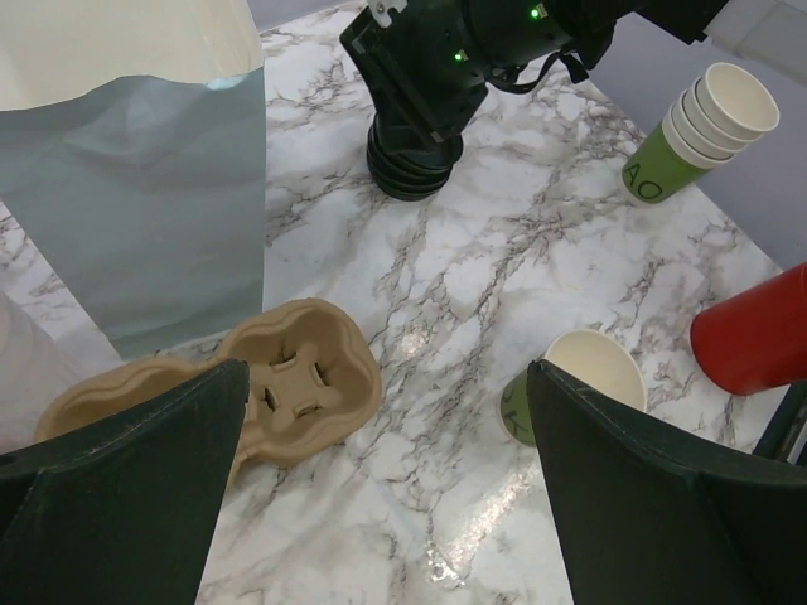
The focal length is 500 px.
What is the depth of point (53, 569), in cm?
6.8
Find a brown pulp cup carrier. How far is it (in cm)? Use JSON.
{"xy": [315, 374], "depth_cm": 39.2}
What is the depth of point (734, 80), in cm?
50.3
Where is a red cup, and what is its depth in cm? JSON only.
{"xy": [749, 339], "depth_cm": 49.2}
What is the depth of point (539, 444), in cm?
13.6
